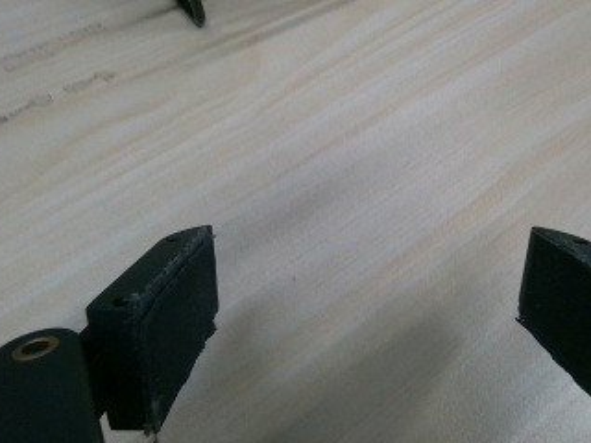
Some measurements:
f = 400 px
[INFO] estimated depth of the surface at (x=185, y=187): 5.5 in
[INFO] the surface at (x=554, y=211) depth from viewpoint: 5.2 in
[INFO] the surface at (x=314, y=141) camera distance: 5.7 in
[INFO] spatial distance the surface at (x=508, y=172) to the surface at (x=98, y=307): 5.3 in
